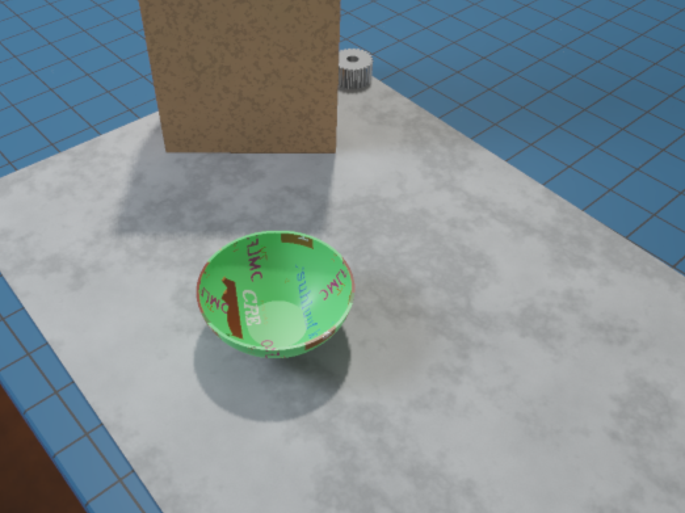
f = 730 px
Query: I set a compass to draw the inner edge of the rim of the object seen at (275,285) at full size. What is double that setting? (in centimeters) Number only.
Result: 10.0
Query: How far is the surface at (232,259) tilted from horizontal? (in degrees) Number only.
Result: 66
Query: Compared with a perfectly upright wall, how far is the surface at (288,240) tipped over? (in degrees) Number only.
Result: 16
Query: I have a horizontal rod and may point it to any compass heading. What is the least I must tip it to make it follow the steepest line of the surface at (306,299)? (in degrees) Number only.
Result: 40
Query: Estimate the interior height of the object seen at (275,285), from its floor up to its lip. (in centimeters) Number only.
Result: 4.0
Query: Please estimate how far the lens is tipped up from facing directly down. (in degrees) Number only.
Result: 44
